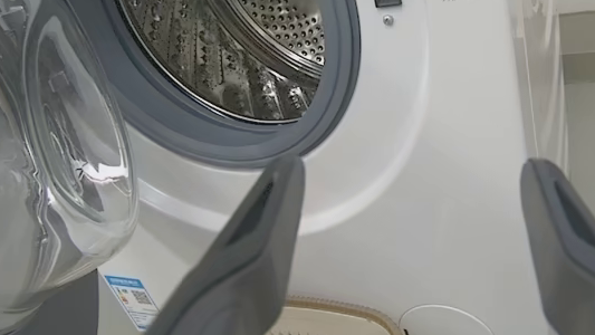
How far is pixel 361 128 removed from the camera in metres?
0.49

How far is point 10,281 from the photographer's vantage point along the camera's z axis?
1.126 feet

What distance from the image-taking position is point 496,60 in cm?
37.6

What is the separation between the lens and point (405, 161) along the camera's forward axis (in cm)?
46.7

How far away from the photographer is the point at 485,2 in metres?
0.35

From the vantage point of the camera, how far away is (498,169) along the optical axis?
42.9cm

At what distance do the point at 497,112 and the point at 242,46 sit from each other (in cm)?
50.6

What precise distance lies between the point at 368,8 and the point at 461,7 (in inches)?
3.12

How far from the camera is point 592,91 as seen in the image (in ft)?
3.44

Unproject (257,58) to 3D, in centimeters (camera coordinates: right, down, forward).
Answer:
(-6.1, -16.2, 82.4)

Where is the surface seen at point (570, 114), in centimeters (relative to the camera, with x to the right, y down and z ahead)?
(52.6, -9.6, 99.6)

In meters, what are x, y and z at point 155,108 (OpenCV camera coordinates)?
(-0.147, -0.063, 0.604)

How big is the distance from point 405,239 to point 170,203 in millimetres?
271

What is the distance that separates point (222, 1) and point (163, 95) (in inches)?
10.67

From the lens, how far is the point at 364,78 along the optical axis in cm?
45.7

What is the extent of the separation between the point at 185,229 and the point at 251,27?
33.6 centimetres

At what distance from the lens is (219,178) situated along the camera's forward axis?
1.992 ft
